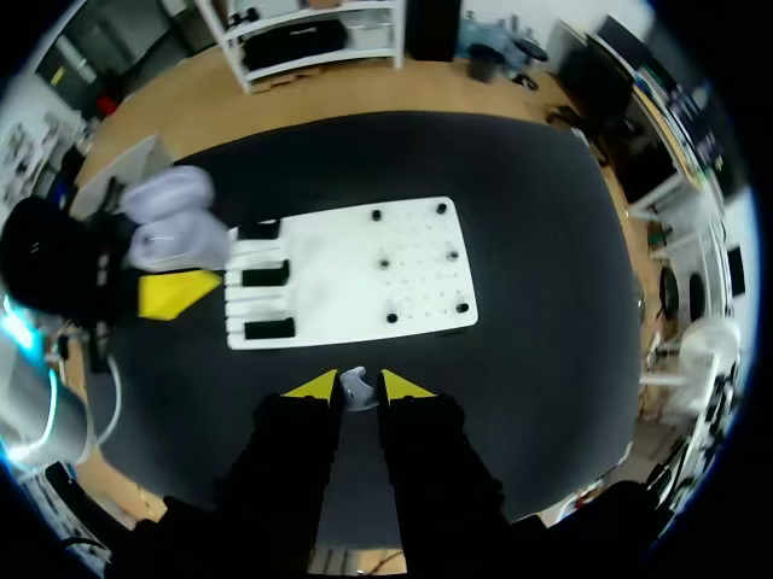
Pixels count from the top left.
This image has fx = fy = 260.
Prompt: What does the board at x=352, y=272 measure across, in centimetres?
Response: Close to 15.8 centimetres.

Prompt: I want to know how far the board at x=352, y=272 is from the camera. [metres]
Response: The board at x=352, y=272 sits about 0.287 metres away.

